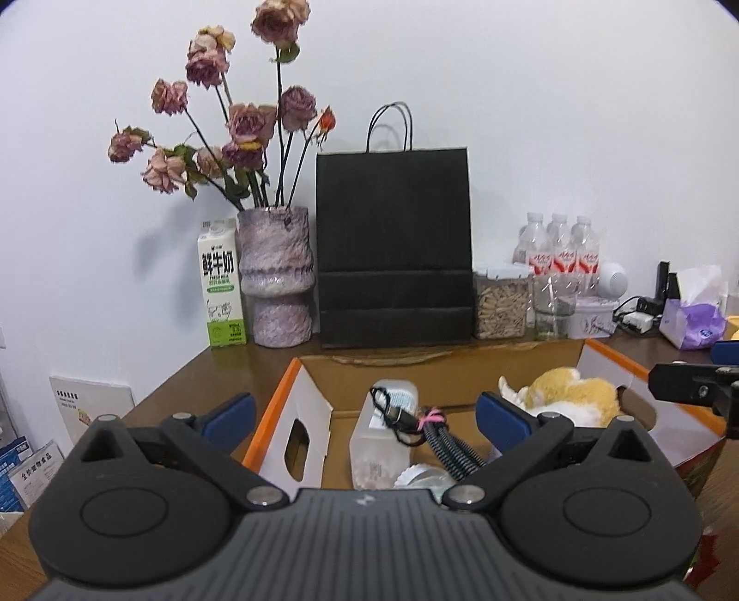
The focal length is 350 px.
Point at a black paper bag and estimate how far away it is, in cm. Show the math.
Location: (393, 249)
Opposite edges: (392, 151), (397, 347)
Size in the image = √((397 − 392)² + (347 − 151)²) = 196 px
True size ≈ 32.6 cm
Distance from the camera = focal length × true size ÷ size in the image = 350 × 32.6 ÷ 196 = 58.2 cm
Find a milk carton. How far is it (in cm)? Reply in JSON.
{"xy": [220, 287], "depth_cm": 58.8}
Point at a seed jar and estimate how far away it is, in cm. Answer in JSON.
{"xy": [500, 304], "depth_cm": 56.4}
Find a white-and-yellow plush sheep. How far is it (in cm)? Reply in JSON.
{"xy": [568, 397], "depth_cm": 24.0}
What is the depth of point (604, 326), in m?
0.54
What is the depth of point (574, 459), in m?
0.08
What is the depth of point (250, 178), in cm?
50.4
